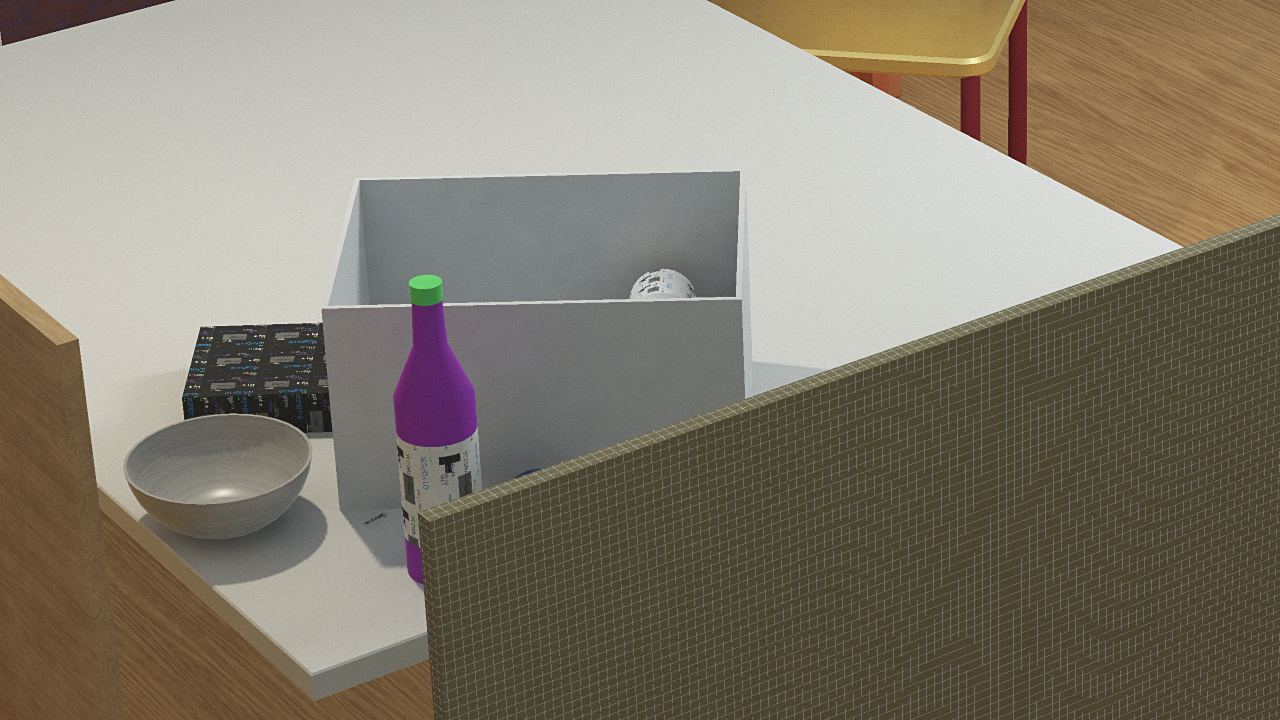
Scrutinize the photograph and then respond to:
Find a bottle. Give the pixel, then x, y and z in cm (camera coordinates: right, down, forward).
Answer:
(433, 419), at (-19.0, 5.5, 347.0)

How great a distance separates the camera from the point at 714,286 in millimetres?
3894

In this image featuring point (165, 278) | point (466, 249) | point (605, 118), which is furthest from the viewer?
point (605, 118)

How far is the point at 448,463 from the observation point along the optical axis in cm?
349.3

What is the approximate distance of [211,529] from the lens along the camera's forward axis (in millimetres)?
3603

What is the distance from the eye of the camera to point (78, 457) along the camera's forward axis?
3.187m

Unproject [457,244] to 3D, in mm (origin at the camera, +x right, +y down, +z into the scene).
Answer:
(-188, -119, 3883)

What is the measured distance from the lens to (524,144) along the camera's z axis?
4.462 m

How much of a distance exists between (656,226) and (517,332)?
1.049ft

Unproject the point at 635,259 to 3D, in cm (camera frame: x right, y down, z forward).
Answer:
(-0.5, -10.3, 388.3)

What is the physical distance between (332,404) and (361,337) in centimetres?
7.9

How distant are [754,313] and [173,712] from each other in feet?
3.526

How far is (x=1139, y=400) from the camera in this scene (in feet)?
11.464

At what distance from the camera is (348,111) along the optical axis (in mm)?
4573

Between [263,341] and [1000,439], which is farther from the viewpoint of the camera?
[263,341]

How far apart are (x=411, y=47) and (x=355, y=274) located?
0.988m

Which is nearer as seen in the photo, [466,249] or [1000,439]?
[1000,439]

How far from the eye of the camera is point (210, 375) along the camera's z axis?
3.862 m
